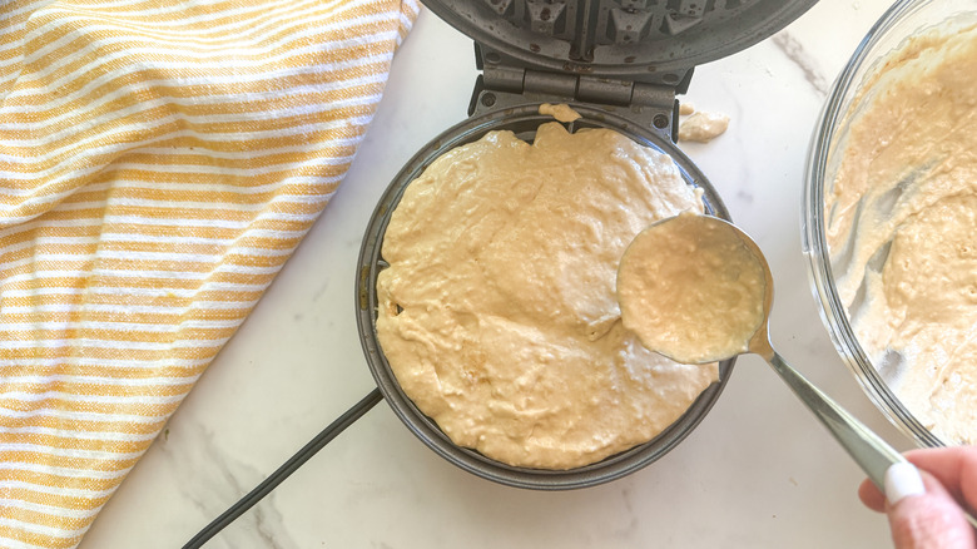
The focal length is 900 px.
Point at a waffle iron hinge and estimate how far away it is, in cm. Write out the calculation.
Position in the image: (579, 89)
Edges: (476, 84), (677, 104)
Size in pixels = sqrt((677 - 476)^2 + (104 - 84)^2) = 202 px
Physical size ≈ 10.9 cm
Distance from the camera = focal length * physical size / size in pixels = 900 * 10.9 / 202 = 48.6 cm
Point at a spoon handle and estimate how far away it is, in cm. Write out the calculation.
Position in the image: (842, 425)
Edges: (770, 356), (887, 469)
Size in pixels = sqrt((887 - 770)^2 + (469 - 356)^2) = 163 px
Physical size ≈ 6.7 cm
Distance from the camera = focal length * physical size / size in pixels = 900 * 6.7 / 163 = 37.0 cm
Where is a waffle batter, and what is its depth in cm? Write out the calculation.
Position in the image: (530, 296)
Edges: (517, 138), (545, 466)
Size in pixels = sqrt((545 - 517)^2 + (466 - 138)^2) = 329 px
Physical size ≈ 17.0 cm
Distance from the camera = focal length * physical size / size in pixels = 900 * 17.0 / 329 = 46.5 cm
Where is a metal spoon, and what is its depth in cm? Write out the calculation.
Position in the image: (730, 318)
Edges: (638, 236), (918, 491)
Size in pixels = sqrt((918 - 638)^2 + (491 - 236)^2) = 379 px
Physical size ≈ 18.8 cm
Distance from the camera = focal length * physical size / size in pixels = 900 * 18.8 / 379 = 44.6 cm
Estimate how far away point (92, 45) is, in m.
0.525
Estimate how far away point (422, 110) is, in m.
0.573
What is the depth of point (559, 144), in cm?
48.5
